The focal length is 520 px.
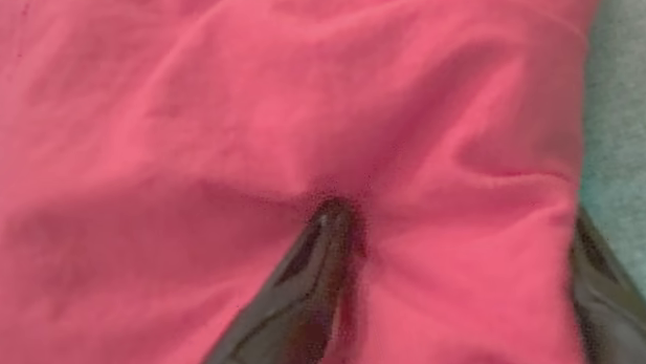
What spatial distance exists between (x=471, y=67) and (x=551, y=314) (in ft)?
0.136

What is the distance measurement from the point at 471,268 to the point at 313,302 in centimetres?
2.5

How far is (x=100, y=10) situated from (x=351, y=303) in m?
0.089

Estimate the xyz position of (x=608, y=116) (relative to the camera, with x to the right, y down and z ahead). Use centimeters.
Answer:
(5.6, -1.3, 9.3)

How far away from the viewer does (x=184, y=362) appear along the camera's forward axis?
0.094m

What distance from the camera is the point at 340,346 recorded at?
0.089 m

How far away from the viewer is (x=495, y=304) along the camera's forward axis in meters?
0.074

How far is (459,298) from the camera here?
78mm

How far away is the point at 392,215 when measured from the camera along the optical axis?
0.302 feet

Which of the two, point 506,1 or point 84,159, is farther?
point 84,159

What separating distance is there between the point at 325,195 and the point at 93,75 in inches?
2.38

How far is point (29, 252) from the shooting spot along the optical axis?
0.347ft

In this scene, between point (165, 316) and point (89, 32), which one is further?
point (89, 32)

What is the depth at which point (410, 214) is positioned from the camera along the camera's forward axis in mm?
89

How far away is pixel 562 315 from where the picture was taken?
0.230ft

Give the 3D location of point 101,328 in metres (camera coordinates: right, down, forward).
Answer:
(-0.038, 0.026, 0.100)

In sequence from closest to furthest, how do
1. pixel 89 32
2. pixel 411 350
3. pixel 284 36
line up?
pixel 411 350 < pixel 284 36 < pixel 89 32

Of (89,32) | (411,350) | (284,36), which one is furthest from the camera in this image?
(89,32)

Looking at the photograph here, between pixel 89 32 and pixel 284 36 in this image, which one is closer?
pixel 284 36

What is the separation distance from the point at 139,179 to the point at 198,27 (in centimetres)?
3.2

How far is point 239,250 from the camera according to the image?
3.96 inches

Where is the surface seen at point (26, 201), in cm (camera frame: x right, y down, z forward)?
(-5.3, 0.3, 10.8)
